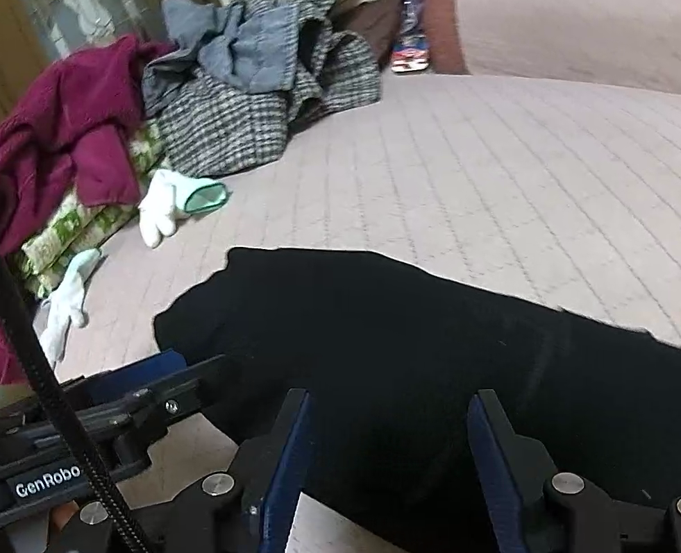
> Find the real distance, not the image one, between point (633, 118) and point (129, 481). [mm]
562 mm.
> Find the black pants. Give the pixel, then the depth in mm. It may not be in the frame, in which case answer "not visible".
(452, 356), 200 mm
